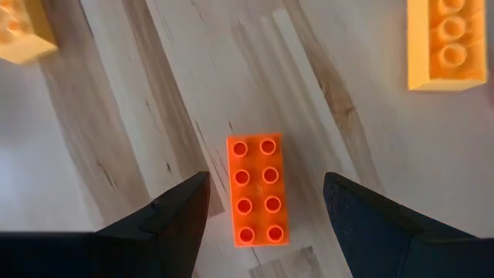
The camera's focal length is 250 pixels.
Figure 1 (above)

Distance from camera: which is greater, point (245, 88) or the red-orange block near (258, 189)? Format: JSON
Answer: {"result": "point (245, 88)"}
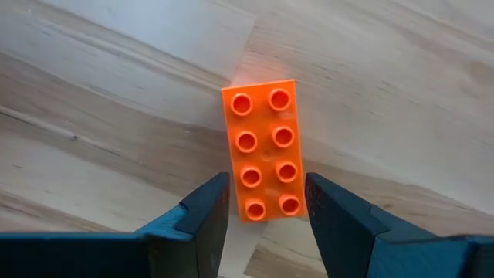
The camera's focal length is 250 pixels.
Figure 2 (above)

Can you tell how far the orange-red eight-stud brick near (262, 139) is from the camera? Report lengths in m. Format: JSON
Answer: {"result_m": 0.11}
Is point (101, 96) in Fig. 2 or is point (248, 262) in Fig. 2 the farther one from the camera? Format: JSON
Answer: {"result": "point (248, 262) in Fig. 2"}
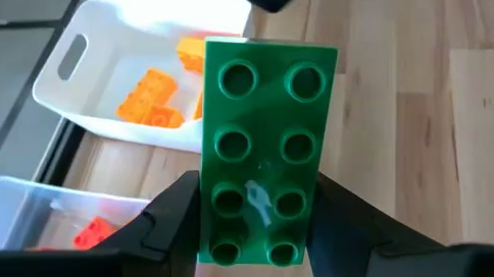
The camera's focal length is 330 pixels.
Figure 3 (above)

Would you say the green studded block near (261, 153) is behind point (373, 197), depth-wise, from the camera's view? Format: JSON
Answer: {"result": false}
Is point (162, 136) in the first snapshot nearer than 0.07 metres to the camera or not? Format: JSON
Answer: {"result": false}
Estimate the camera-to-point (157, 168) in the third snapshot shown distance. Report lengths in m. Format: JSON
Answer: {"result_m": 0.32}
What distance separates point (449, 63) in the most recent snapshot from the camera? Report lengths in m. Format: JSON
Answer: {"result_m": 0.31}
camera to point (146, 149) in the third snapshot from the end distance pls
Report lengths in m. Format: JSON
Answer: {"result_m": 0.16}
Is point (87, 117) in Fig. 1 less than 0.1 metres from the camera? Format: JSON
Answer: {"result": false}
